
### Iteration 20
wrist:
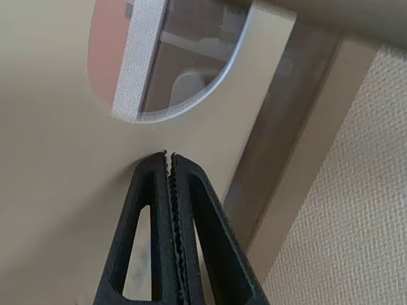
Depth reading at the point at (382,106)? 15.2 centimeters.
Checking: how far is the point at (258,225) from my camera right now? 16.3 centimeters.

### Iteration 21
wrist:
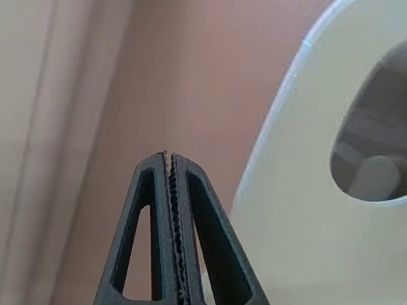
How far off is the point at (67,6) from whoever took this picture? 46.2 centimeters.
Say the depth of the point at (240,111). 40.5 centimeters.
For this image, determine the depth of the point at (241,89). 40.4 centimeters.
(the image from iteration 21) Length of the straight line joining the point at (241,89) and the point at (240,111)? 1.9 centimeters.
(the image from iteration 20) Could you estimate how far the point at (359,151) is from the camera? 15.8 centimeters.
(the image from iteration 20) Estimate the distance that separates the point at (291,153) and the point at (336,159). 2.2 centimeters.
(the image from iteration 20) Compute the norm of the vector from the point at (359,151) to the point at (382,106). 1.6 centimeters.
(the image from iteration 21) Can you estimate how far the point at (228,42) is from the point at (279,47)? 6.0 centimeters.
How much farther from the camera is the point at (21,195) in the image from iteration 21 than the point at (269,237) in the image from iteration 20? 35.1 centimeters.
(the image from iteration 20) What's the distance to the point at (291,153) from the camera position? 15.0 centimeters.
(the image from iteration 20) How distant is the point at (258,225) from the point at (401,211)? 4.5 centimeters.
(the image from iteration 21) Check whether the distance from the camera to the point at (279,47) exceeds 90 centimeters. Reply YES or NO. NO.
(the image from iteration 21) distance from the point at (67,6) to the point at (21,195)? 23.0 centimeters.
